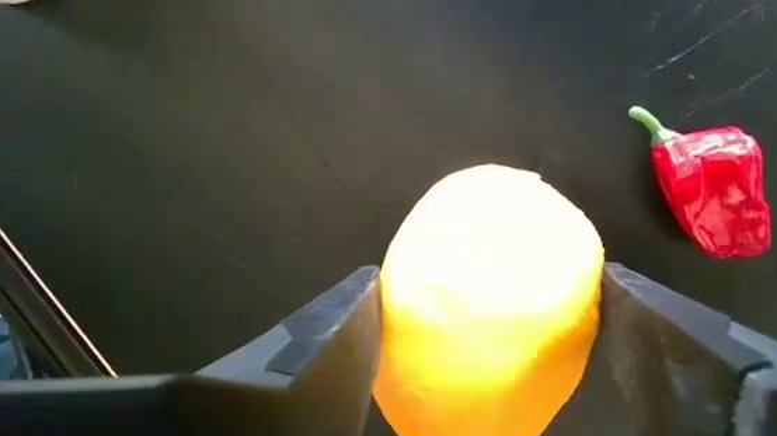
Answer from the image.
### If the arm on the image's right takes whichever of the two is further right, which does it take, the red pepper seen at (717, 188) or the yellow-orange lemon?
The red pepper.

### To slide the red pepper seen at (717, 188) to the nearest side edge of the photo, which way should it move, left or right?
Right.

